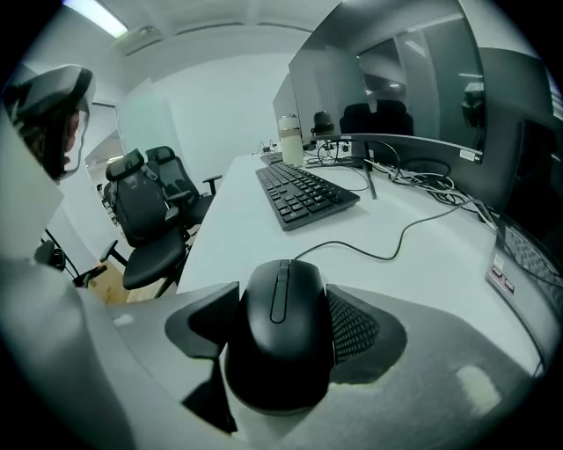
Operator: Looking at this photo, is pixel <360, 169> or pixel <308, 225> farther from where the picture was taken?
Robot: Pixel <360, 169>.
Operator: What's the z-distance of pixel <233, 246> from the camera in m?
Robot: About 0.173 m.
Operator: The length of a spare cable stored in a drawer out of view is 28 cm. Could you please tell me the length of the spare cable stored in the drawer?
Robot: 28 cm
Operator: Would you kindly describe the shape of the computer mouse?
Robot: The mouse has a rounded, elongated oval shape.
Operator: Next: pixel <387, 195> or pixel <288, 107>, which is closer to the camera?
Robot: Pixel <387, 195>.
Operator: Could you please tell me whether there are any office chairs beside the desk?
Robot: Yes, there are office chairs beside the desk.
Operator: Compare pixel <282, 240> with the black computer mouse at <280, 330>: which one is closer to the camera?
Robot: The black computer mouse at <280, 330>.
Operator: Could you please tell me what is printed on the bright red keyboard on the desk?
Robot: The keyboard on the desk is black, not bright red.
